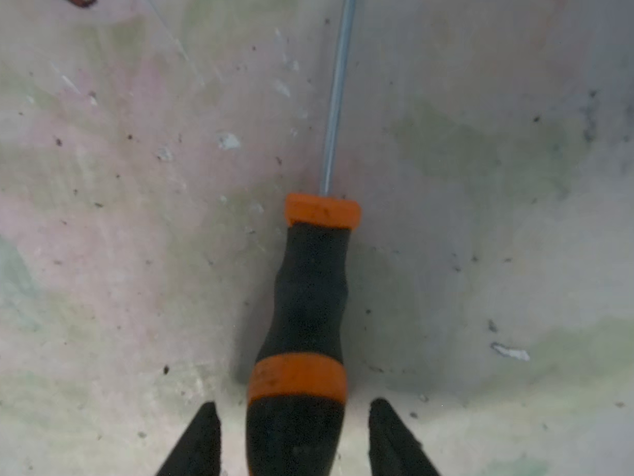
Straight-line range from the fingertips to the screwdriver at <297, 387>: 2 centimetres.
